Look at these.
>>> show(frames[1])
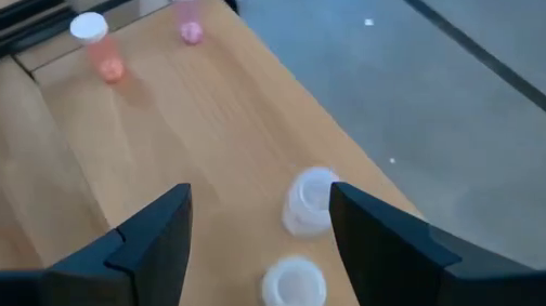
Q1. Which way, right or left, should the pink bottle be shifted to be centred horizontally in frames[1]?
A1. right

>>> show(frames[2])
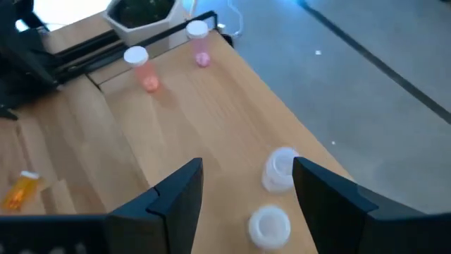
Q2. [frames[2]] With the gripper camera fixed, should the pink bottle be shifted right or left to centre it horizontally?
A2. right

